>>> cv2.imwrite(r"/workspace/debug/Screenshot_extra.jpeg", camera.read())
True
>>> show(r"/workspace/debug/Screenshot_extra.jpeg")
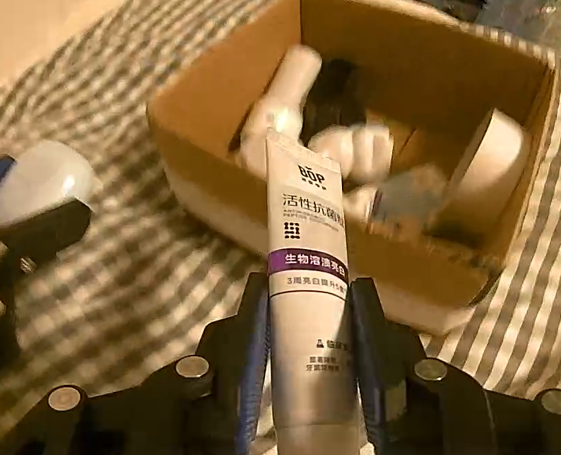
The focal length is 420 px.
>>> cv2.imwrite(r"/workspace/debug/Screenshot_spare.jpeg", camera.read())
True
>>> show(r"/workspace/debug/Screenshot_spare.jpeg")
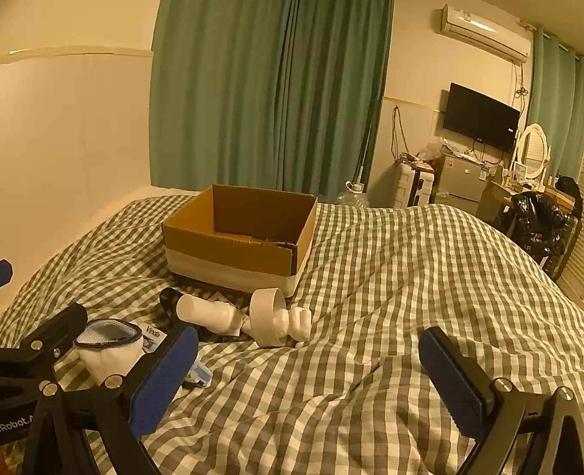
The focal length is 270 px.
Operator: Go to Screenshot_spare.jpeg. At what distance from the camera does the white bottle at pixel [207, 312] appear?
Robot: roughly 30.5 centimetres
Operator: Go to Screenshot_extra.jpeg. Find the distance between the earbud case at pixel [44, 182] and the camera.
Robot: roughly 15.1 centimetres
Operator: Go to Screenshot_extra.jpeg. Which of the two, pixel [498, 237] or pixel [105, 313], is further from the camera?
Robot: pixel [105, 313]
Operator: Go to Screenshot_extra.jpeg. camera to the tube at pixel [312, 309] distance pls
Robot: roughly 10.8 centimetres
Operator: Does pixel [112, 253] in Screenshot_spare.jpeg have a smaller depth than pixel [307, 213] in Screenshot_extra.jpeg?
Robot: nope
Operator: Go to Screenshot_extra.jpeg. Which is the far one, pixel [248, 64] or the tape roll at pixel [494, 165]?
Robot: pixel [248, 64]
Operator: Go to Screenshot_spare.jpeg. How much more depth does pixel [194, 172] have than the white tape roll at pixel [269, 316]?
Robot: roughly 106.3 centimetres
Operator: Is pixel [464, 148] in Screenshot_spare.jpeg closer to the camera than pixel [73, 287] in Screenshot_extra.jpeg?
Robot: nope
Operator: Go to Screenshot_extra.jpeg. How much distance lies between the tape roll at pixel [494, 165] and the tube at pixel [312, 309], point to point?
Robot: roughly 16.7 centimetres
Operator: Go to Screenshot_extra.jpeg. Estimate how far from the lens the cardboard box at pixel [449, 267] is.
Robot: roughly 18.2 centimetres
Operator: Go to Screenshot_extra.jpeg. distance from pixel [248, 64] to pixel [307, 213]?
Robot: roughly 22.2 centimetres
